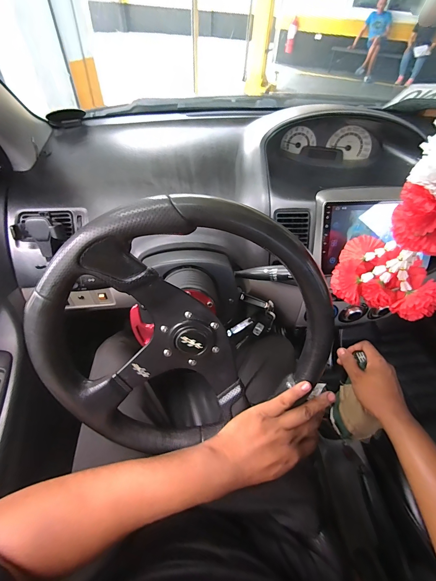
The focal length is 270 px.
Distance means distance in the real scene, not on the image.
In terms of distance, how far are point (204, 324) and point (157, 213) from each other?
0.489 ft

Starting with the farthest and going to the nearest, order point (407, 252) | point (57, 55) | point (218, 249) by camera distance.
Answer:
point (57, 55), point (218, 249), point (407, 252)

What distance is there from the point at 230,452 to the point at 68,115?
2.438 feet

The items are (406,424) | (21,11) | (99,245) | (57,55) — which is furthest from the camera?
(57,55)

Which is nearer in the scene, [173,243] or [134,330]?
[134,330]

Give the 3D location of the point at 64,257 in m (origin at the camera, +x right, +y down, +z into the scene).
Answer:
(-0.145, -0.032, 0.259)

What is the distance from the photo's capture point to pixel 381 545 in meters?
0.514

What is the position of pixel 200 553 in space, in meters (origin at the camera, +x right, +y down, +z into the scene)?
(-0.022, 0.323, 0.336)

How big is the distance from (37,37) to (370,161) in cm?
156.0

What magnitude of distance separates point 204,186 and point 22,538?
0.538 m

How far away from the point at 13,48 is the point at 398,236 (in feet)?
5.785

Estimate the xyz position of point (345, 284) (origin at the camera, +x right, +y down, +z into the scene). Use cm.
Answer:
(18.9, -1.0, 40.8)

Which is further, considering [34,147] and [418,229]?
[34,147]

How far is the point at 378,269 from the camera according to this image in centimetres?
39.4

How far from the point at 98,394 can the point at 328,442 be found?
555 mm

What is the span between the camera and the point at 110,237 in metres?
0.251

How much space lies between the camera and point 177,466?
31.6 centimetres

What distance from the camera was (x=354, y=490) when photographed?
0.600 m

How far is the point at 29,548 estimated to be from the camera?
24.2cm

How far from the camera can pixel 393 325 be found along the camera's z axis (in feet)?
3.541

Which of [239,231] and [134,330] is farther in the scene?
[134,330]

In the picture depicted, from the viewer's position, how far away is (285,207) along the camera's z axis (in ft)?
1.655

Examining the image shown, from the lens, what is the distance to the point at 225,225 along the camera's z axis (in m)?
0.260
